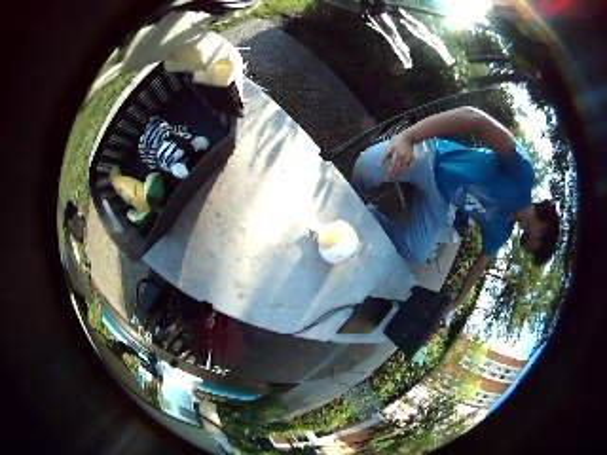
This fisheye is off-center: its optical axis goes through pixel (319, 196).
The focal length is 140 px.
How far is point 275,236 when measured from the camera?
383 millimetres

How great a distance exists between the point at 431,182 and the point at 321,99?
3.042 ft

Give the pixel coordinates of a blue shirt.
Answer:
(475,181)

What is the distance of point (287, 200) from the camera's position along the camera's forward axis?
1.269ft

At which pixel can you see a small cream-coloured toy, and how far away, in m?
[336,239], 0.369 m

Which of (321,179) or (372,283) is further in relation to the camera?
(372,283)

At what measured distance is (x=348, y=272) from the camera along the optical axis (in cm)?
51.7

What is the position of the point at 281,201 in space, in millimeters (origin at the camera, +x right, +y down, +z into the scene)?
(-97, -17, 381)

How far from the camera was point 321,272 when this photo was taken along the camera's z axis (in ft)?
1.518

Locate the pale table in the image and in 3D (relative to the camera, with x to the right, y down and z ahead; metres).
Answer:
[257, 217], at (-0.157, 0.023, 0.354)

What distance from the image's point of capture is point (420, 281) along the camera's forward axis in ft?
7.125

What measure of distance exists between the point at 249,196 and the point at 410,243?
78.5 cm

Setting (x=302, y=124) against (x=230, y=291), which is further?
(x=302, y=124)

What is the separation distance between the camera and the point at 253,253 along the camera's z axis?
0.359 metres

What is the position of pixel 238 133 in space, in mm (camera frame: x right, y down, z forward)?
(-202, -189, 307)

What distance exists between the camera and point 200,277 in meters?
0.299

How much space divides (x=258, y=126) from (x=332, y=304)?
66.6 cm

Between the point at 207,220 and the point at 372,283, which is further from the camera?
the point at 372,283

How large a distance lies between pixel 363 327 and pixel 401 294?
0.344m

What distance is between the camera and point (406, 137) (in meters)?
0.399
